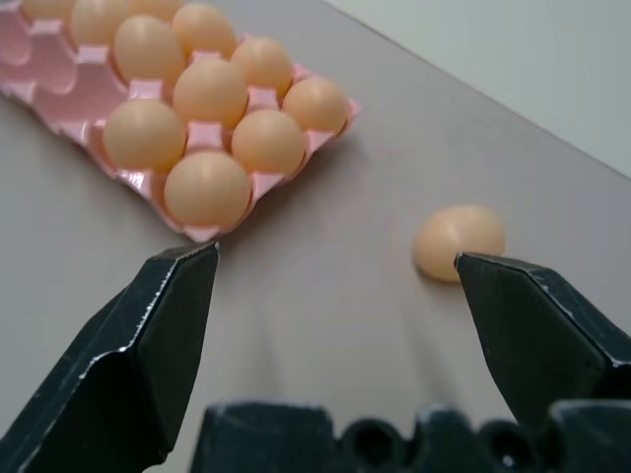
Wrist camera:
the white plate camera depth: white plate not visible
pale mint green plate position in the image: no pale mint green plate in view
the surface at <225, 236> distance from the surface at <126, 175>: 58 millimetres
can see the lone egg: yes
